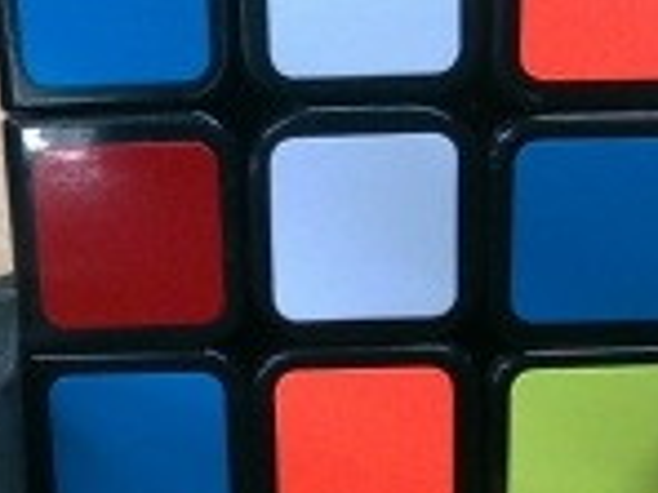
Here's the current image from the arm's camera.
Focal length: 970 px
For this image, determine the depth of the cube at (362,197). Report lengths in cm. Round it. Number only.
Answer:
8
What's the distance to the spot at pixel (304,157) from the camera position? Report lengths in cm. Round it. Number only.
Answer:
8
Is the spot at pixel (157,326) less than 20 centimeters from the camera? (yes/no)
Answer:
yes
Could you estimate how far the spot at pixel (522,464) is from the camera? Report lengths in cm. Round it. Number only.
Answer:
8
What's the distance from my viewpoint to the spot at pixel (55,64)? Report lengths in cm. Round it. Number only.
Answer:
7
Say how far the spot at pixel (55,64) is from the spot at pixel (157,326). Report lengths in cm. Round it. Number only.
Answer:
2
